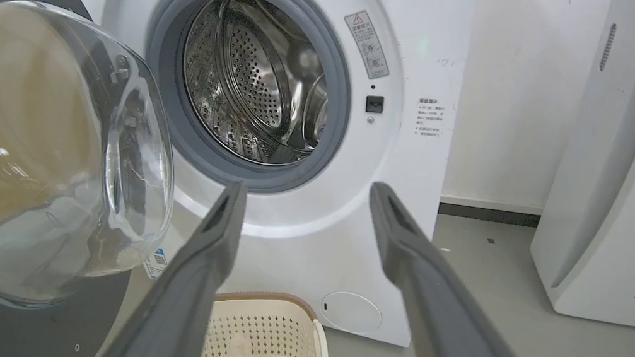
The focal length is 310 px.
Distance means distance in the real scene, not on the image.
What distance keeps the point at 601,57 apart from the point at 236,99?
812 mm

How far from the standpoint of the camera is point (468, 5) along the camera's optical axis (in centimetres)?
31.9

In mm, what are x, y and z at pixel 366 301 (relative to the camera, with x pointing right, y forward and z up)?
(86, 560, -217)

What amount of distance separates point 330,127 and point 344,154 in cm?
4.5

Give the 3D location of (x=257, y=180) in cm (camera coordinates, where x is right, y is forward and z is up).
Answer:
(-10.1, 52.3, -0.3)

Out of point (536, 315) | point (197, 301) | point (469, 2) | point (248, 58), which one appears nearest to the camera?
point (197, 301)

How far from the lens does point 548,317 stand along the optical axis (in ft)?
2.232

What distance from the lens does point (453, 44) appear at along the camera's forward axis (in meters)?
0.339

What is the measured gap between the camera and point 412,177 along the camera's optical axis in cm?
42.4

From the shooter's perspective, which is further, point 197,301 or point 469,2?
point 469,2

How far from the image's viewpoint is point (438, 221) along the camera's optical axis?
98.4cm

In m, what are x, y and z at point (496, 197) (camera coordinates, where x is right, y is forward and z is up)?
(0.522, 0.930, -0.055)

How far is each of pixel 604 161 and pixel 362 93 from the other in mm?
467

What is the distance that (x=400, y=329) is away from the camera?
1.883ft

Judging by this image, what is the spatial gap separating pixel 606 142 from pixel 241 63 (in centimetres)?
80.0

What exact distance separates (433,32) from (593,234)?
0.540m

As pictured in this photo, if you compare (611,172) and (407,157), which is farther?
(611,172)

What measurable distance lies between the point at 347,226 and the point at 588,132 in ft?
1.676

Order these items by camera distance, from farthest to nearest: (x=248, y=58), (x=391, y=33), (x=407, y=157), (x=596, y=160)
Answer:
(x=248, y=58) > (x=596, y=160) > (x=407, y=157) > (x=391, y=33)

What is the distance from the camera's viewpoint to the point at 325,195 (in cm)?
49.9

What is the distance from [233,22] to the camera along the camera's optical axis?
0.786 m

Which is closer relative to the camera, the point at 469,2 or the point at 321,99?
the point at 469,2

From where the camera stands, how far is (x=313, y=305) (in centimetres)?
60.3
